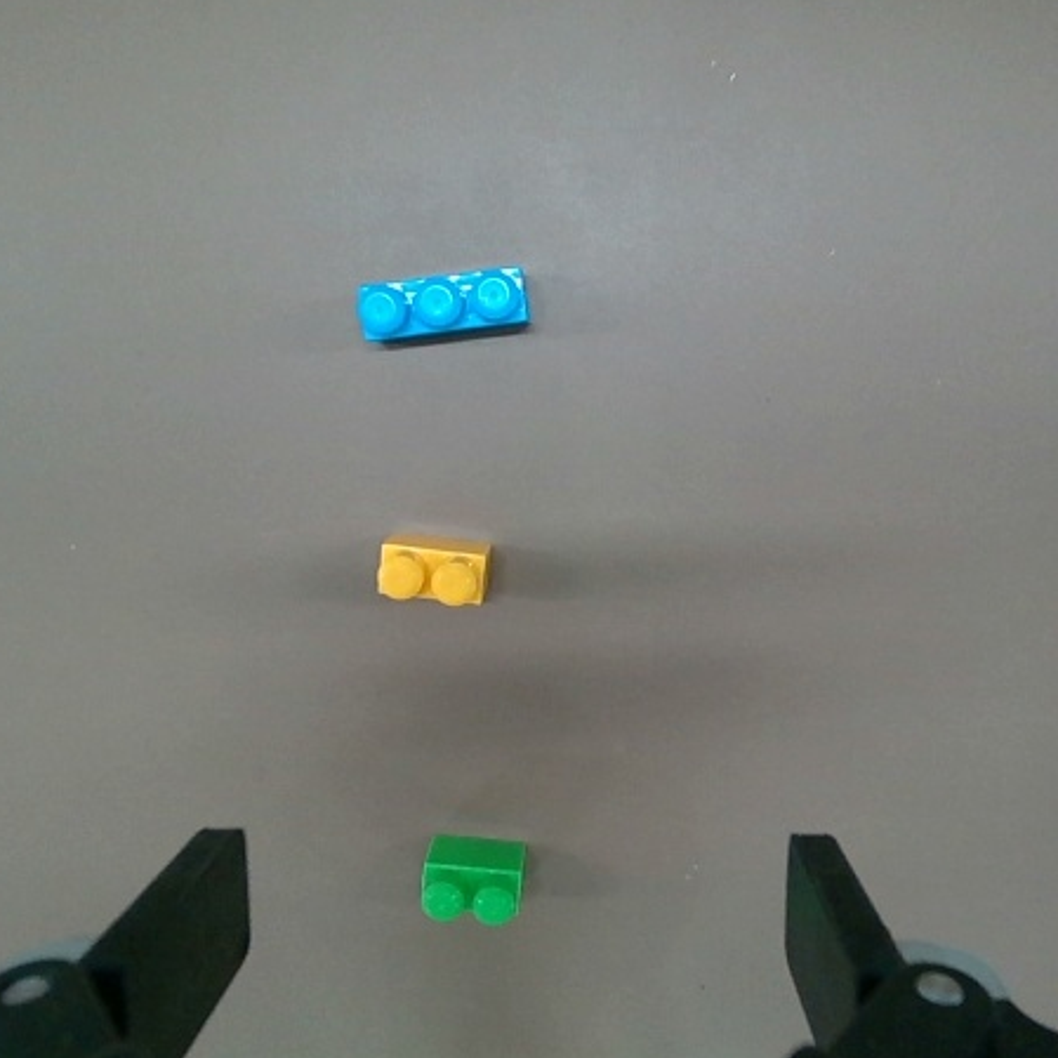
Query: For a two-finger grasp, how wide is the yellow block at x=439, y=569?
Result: Just about 3.7cm.
